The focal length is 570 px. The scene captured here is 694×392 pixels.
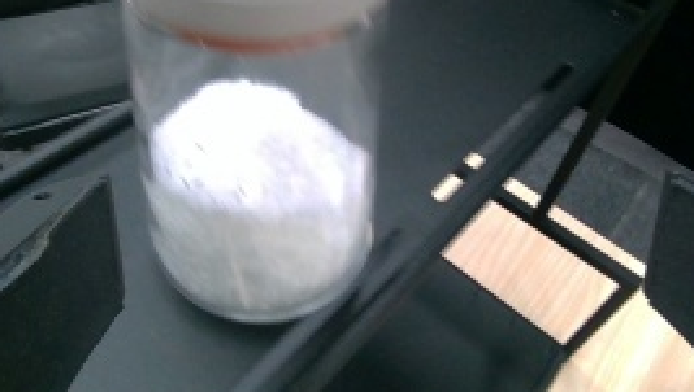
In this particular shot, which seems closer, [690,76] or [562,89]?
[562,89]

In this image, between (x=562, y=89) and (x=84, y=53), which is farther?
(x=84, y=53)

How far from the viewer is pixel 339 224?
17.2 centimetres

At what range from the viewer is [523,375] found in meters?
0.480

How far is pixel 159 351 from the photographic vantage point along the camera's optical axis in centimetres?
18.4

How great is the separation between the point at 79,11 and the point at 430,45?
1045 mm

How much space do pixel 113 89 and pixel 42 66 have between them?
0.496 ft

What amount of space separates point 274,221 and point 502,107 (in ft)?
0.502

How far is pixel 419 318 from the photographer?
1.651 feet

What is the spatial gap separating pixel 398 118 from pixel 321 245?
0.349 ft

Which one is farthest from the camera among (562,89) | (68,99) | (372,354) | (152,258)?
(68,99)

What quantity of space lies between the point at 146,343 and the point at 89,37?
3.404 ft

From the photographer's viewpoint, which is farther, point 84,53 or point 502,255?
point 84,53

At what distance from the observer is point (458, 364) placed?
480 mm

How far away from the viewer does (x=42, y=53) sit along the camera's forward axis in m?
1.014

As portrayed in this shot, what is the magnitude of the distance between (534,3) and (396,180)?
0.562 ft

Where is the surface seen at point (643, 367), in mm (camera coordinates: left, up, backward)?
(-253, -146, -501)

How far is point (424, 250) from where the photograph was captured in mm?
213

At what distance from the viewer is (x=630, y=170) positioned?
1586 mm

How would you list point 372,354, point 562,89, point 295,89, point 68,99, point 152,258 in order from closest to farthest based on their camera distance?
point 295,89
point 152,258
point 562,89
point 372,354
point 68,99

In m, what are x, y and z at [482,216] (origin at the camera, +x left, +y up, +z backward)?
(-0.138, -0.021, -0.589)

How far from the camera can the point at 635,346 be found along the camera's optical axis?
51.2 centimetres

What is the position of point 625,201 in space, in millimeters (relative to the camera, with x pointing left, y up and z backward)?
(-731, -12, -1510)
